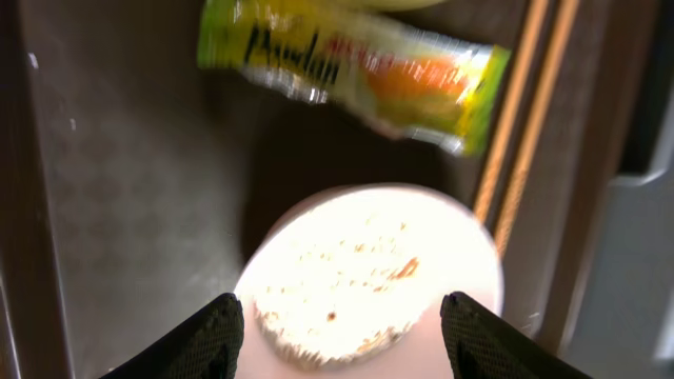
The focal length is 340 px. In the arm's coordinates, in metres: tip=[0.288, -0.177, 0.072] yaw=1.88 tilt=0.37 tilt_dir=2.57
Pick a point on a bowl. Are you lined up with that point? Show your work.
Bowl: pixel (369, 276)
Where the gripper would land: (295, 231)
Offset right in the image ≈ 0.036 m
Offset up in the image ≈ -0.027 m
Image right, in the arm's axes = (cos(yaw), sin(yaw)) = (cos(1.88), sin(1.88)) = (-0.304, 0.953)
Image up, in the arm's axes = (-sin(yaw), cos(yaw)) = (-0.953, -0.304)
Move = offset right · image right + offset up · image up = 0.036 · (-0.304, 0.953) + (-0.027) · (-0.953, -0.304) = (0.015, 0.043) m
Goal = tip + move = (0.288, -0.177) + (0.015, 0.043) = (0.303, -0.134) m
Distance to move = √(0.015² + 0.043²) = 0.046 m
Lined up (within 0.02 m)? 0.046 ≥ 0.02, so no
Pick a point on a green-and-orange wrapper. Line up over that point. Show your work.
Green-and-orange wrapper: pixel (348, 63)
Where the gripper would land: (295, 231)
Offset right in the image ≈ 0.025 m
Offset up in the image ≈ 0.076 m
Image right, in the arm's axes = (cos(yaw), sin(yaw)) = (cos(1.88), sin(1.88)) = (-0.304, 0.953)
Image up, in the arm's axes = (-sin(yaw), cos(yaw)) = (-0.953, -0.304)
Move = offset right · image right + offset up · image up = 0.025 · (-0.304, 0.953) + 0.076 · (-0.953, -0.304) = (-0.080, 0.001) m
Goal = tip + move = (0.288, -0.177) + (-0.080, 0.001) = (0.208, -0.176) m
Distance to move = √((-0.080)² + 0.001²) = 0.080 m
Lined up already (within 0.02 m)? 0.080 ≥ 0.02, so no
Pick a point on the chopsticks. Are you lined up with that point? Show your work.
Chopsticks: pixel (527, 126)
Where the gripper would land: (295, 231)
Offset right in the image ≈ 0.133 m
Offset up in the image ≈ 0.048 m
Image right, in the arm's axes = (cos(yaw), sin(yaw)) = (cos(1.88), sin(1.88)) = (-0.304, 0.953)
Image up, in the arm's axes = (-sin(yaw), cos(yaw)) = (-0.953, -0.304)
Move = offset right · image right + offset up · image up = 0.133 · (-0.304, 0.953) + 0.048 · (-0.953, -0.304) = (-0.086, 0.112) m
Goal = tip + move = (0.288, -0.177) + (-0.086, 0.112) = (0.202, -0.065) m
Distance to move = √((-0.086)² + 0.112²) = 0.141 m
Lined up (within 0.02 m)? 0.141 ≥ 0.02, so no
